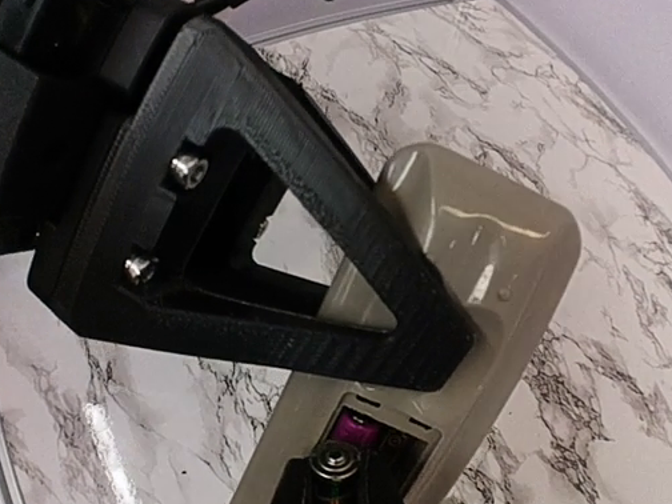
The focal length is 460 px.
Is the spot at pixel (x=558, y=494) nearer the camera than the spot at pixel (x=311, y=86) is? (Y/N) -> Y
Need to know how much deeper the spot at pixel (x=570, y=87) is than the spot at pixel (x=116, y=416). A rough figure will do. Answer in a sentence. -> Relative to the camera, the spot at pixel (x=570, y=87) is deeper than the spot at pixel (x=116, y=416) by 0.20m.
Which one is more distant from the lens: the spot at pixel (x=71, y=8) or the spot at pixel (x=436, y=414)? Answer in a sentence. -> As for the spot at pixel (x=71, y=8) and the spot at pixel (x=436, y=414), the farther away is the spot at pixel (x=436, y=414).
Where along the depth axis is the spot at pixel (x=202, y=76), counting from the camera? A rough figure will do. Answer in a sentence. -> In camera coordinates, the spot at pixel (x=202, y=76) has a depth of 0.07m.
